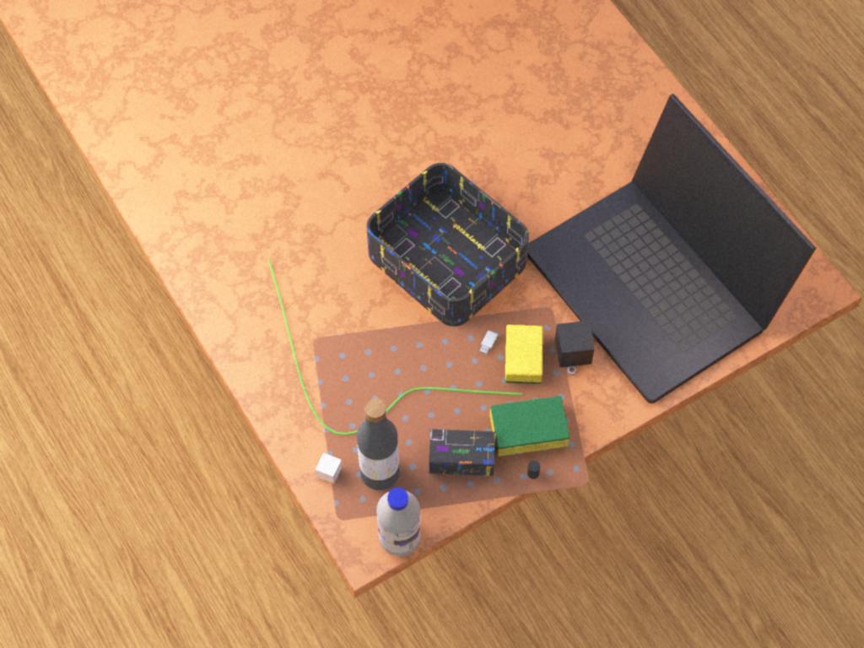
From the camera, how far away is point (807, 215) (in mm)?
3542

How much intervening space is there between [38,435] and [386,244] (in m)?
0.99

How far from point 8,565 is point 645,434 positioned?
1.27 m

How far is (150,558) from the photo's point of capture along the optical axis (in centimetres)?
317.6

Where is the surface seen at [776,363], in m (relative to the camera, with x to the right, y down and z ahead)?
(0.708, 0.081, 3.373)

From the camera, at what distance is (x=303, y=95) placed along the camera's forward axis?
285.6 centimetres

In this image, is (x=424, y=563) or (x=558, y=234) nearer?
(x=558, y=234)

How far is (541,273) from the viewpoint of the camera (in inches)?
105.64

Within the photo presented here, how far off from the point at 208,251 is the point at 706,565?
1.17m

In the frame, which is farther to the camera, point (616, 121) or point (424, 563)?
point (424, 563)

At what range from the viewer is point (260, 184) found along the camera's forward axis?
2770mm

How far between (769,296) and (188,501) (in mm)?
1263

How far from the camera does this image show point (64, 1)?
295.6cm

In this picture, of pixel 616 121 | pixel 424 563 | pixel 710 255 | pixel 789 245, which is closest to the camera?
pixel 789 245

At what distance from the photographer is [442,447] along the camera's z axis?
8.172ft

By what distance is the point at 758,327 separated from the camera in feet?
8.61

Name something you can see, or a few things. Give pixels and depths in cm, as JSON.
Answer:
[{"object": "cap", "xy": [533, 469], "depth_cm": 249.0}]

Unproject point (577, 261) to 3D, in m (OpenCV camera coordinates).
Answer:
(0.238, -0.101, 2.683)
